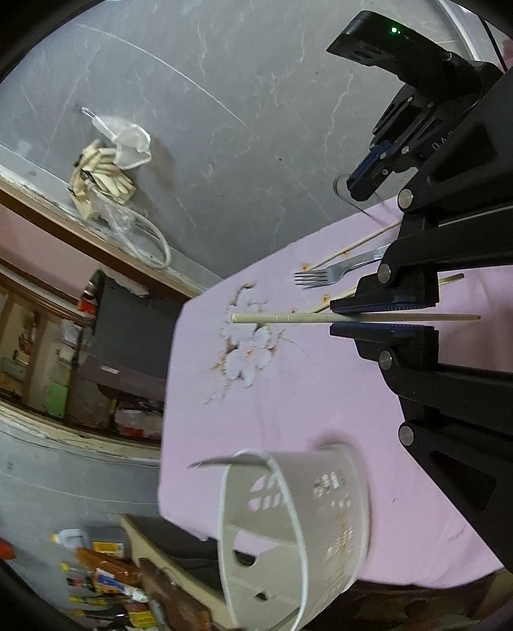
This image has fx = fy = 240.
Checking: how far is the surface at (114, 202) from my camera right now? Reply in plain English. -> In camera coordinates, the surface at (114, 202) has a depth of 24 inches.
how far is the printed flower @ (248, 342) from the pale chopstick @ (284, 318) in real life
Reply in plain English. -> The segment joining the pale chopstick @ (284, 318) and the printed flower @ (248, 342) has a length of 10 inches.
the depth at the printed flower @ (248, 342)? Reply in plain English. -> Judging by eye, the printed flower @ (248, 342) is 15 inches from the camera.
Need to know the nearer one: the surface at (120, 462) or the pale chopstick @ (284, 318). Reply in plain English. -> Of the surface at (120, 462) and the pale chopstick @ (284, 318), the one in front from the camera's view is the pale chopstick @ (284, 318).
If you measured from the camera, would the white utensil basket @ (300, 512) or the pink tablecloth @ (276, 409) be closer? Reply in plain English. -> Of the white utensil basket @ (300, 512) and the pink tablecloth @ (276, 409), the shallower in depth is the white utensil basket.
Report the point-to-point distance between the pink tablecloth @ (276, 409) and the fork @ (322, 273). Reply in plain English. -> The distance of the pink tablecloth @ (276, 409) from the fork @ (322, 273) is about 7 inches.
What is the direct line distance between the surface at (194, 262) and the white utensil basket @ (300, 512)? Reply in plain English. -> The straight-line distance between the surface at (194, 262) and the white utensil basket @ (300, 512) is 43 inches.
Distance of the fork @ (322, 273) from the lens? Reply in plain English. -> Relative to the camera, the fork @ (322, 273) sits at a depth of 13 inches.
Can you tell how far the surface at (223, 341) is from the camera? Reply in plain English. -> From where the picture was taken, the surface at (223, 341) is about 16 inches away.
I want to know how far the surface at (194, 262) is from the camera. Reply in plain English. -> The photo places the surface at (194, 262) at a depth of 42 inches.
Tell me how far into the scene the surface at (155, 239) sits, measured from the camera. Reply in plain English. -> Judging by eye, the surface at (155, 239) is 35 inches from the camera.
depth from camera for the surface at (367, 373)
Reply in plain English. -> Judging by eye, the surface at (367, 373) is 9 inches from the camera.
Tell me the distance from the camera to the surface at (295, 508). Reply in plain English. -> Looking through the camera, the surface at (295, 508) is about 4 inches away.
